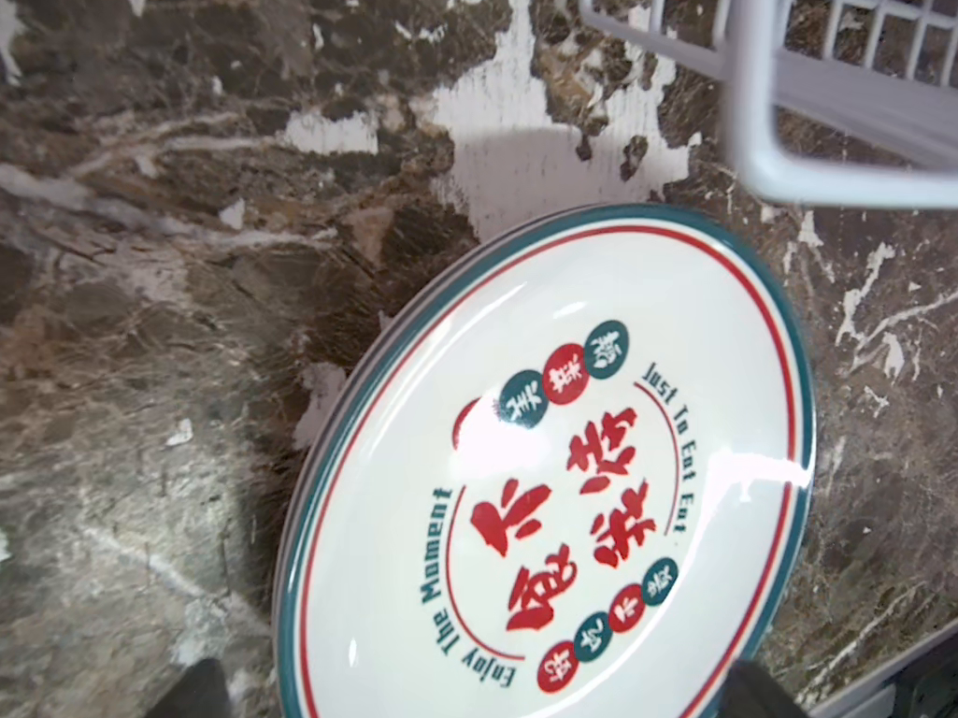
Is the tool tip left of the round plate at pixel [546, 518]?
yes
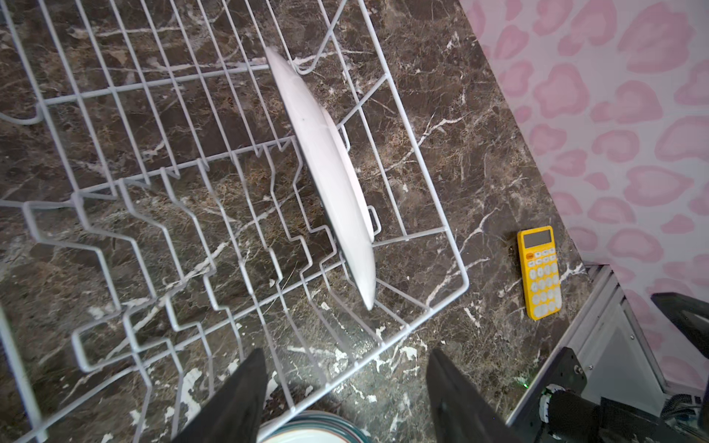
Is the tool tip left of the dish rack at pixel [230, 189]?
no
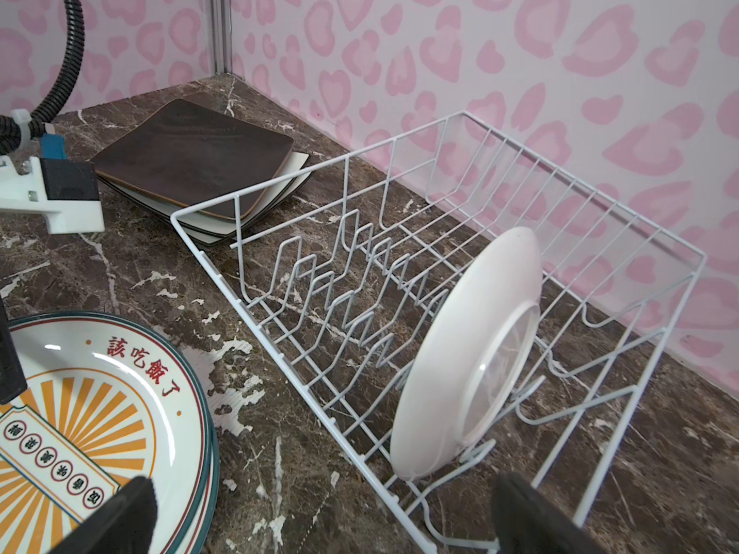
Is the tool tip left of the round white plate at pixel [475, 347]?
yes
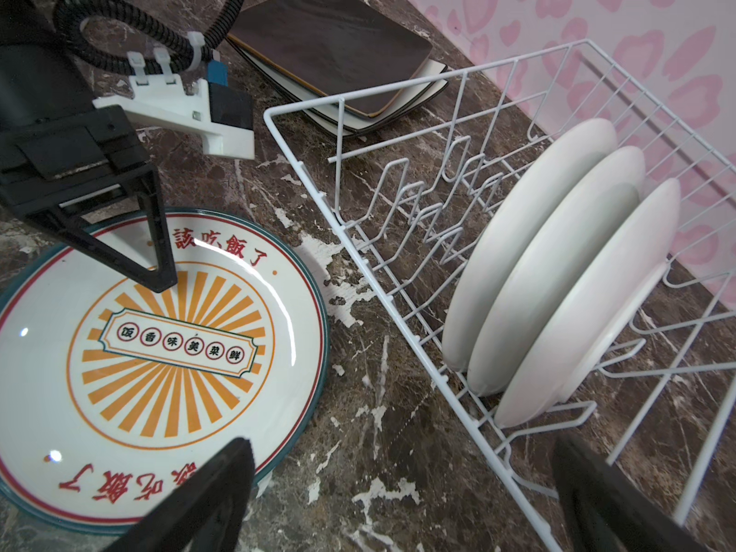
Is the tool tip left of the brown notebook at pixel [329, 43]?
no
